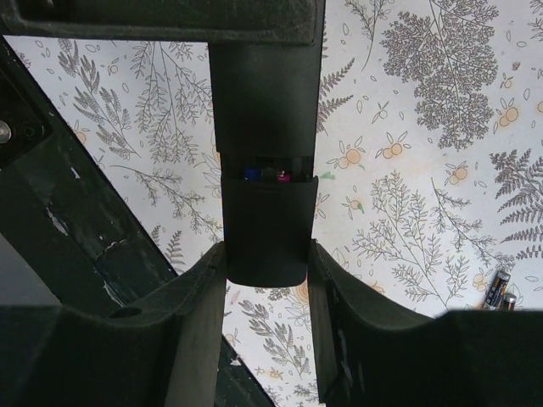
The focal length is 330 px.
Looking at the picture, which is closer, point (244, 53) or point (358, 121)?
point (244, 53)

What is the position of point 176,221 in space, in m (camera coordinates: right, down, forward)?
(-0.087, 0.013, 0.306)

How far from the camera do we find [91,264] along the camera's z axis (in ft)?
1.06

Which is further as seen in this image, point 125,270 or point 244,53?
point 125,270

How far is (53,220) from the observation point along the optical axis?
1.016 feet

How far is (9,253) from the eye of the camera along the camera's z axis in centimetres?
32.3

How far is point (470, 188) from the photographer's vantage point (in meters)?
0.29

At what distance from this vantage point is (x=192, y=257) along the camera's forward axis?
31.6 centimetres

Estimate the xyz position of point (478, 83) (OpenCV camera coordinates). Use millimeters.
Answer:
(166, -99, 264)

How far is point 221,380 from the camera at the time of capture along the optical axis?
35.8cm

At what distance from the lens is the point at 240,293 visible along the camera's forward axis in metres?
0.33

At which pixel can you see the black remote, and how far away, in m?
(267,102), 0.115 m

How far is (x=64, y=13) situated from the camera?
88mm

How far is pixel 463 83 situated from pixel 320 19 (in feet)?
0.72

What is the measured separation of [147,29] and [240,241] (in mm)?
84

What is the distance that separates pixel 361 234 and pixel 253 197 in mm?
196

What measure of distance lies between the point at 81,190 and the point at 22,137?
0.209ft

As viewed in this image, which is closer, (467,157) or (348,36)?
(348,36)
